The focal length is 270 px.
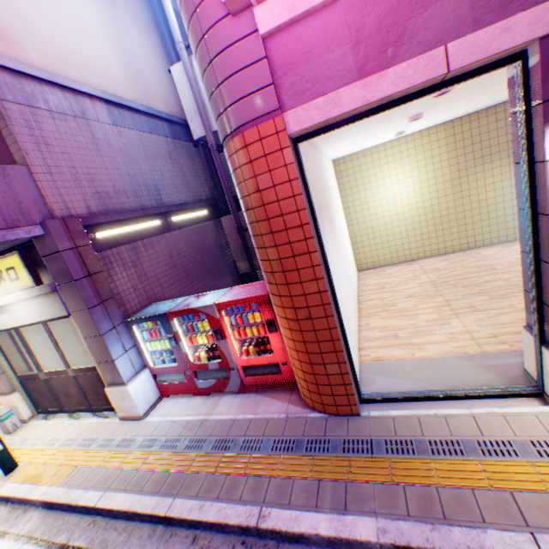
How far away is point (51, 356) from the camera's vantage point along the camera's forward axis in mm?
8180

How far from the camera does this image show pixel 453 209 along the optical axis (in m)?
9.61

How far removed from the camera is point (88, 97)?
6410mm

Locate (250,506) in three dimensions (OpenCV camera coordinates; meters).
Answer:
(-0.30, 2.96, 3.51)

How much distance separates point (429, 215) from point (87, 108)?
1063 centimetres

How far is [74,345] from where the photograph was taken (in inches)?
348

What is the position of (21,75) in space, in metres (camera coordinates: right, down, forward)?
(-4.72, -3.70, 5.11)

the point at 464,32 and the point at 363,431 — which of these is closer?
the point at 464,32

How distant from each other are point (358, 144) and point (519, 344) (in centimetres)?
599

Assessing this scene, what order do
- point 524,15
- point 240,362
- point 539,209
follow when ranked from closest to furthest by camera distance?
point 524,15
point 539,209
point 240,362

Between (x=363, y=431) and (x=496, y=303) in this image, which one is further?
(x=496, y=303)

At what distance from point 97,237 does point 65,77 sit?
358cm

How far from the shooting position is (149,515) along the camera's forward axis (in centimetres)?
385

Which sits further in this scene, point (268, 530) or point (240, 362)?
point (240, 362)

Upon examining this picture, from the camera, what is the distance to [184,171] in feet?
31.2

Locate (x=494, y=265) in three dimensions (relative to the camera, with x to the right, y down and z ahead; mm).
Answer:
(6488, -266, 8094)

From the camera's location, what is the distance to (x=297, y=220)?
12.0 feet

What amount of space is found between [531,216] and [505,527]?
3.23 meters

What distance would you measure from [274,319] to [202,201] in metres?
6.70

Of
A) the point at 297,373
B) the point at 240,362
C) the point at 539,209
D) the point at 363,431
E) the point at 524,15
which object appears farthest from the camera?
the point at 240,362

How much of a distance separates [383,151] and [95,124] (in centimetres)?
865

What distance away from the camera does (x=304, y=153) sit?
177 inches

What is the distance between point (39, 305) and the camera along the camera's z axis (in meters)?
5.67
